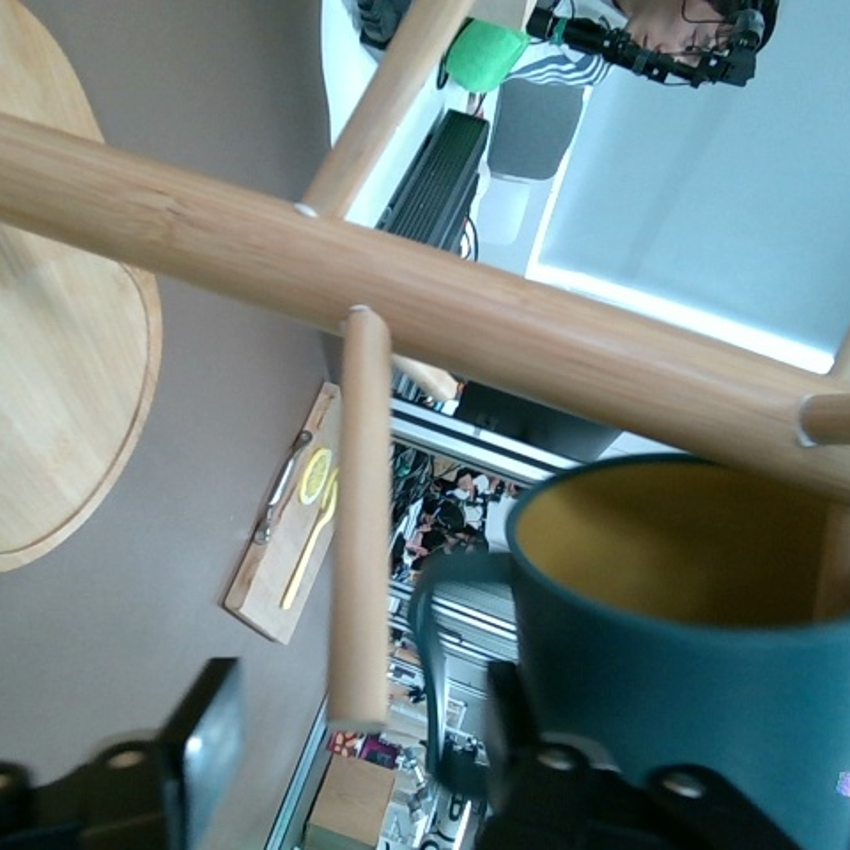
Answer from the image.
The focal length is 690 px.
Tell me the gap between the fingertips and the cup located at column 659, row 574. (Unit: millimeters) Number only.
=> 76
